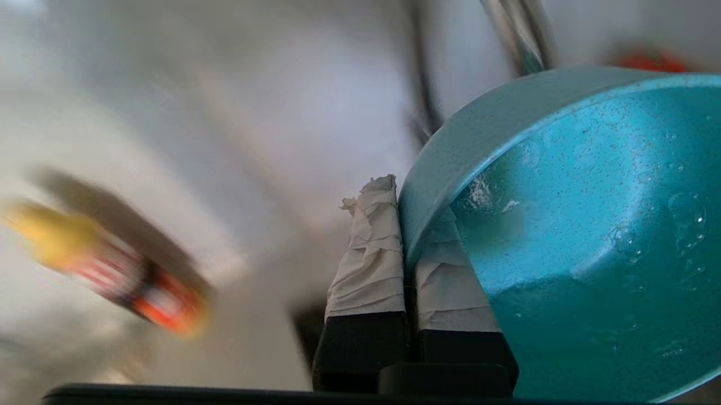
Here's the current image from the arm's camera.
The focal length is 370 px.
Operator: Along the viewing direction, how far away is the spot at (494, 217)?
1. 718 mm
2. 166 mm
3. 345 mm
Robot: 2
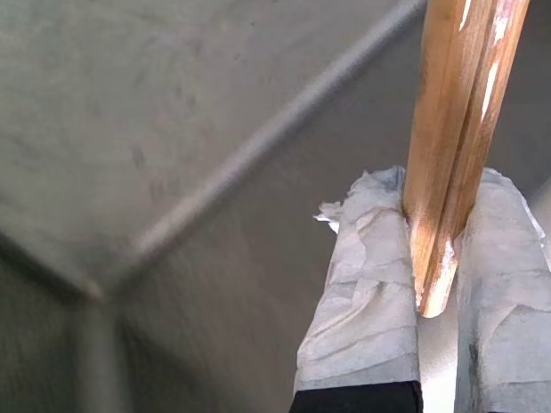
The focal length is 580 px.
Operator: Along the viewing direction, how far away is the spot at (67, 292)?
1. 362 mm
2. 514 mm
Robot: 1
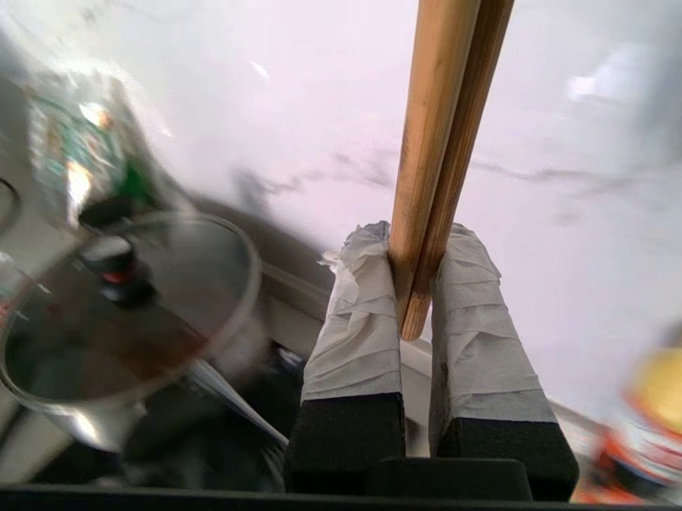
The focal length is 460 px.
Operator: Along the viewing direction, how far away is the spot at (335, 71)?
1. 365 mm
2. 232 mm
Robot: 1
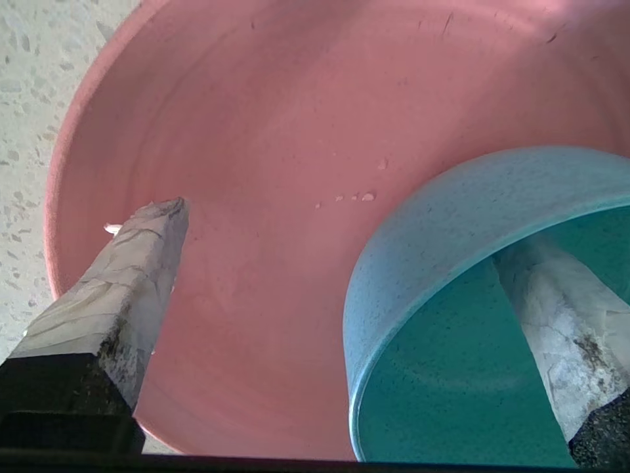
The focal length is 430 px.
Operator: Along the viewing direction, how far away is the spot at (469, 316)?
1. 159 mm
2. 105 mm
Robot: 1
